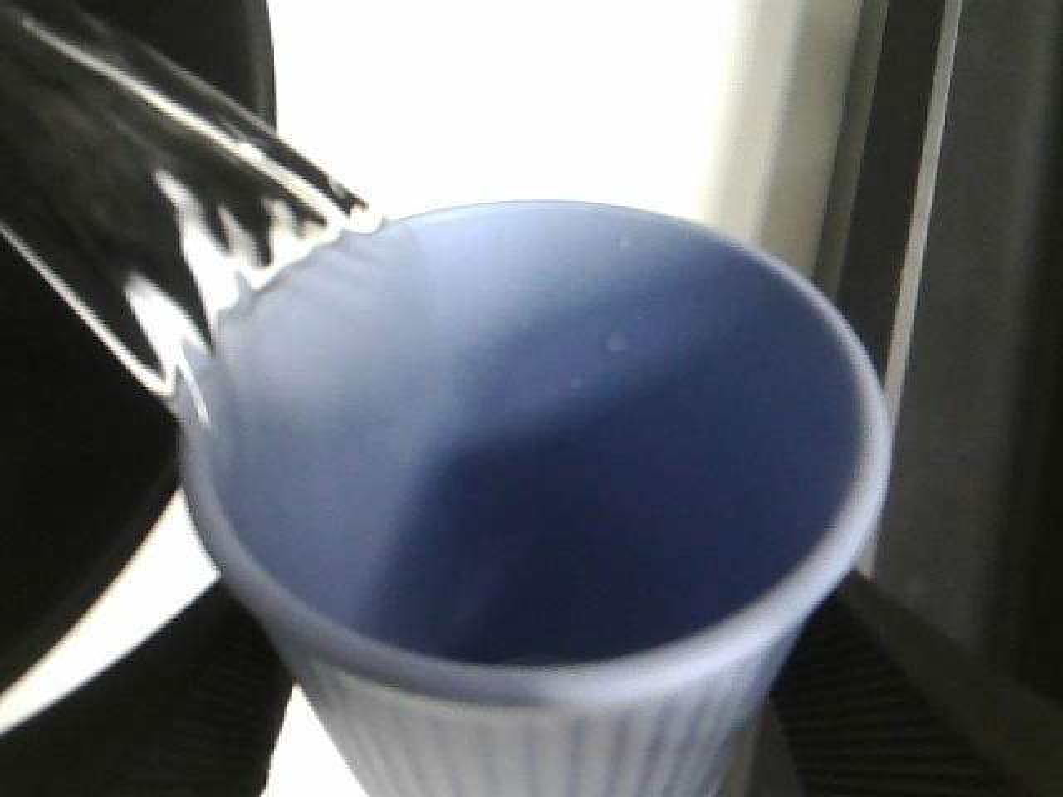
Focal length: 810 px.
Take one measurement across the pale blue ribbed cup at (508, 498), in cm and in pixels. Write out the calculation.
True size ≈ 6.9 cm
Edges: (188, 498), (884, 498)
Apparent size = 884 - 188 = 696 px
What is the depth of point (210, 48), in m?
0.183
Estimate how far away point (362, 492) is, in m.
0.123
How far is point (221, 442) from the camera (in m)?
0.091
